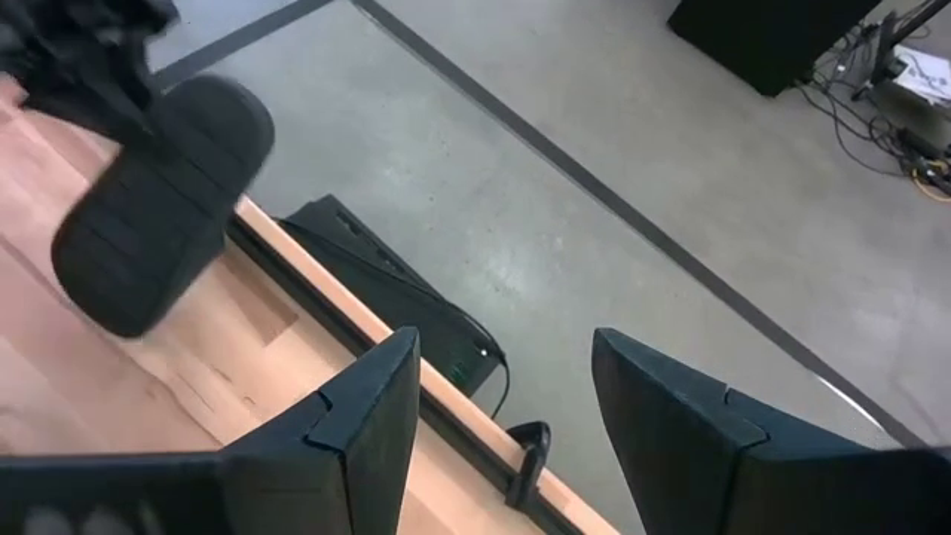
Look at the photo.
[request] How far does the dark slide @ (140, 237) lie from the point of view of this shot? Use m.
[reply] ~0.338 m
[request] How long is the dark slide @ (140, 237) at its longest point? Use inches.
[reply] ~7.7 in
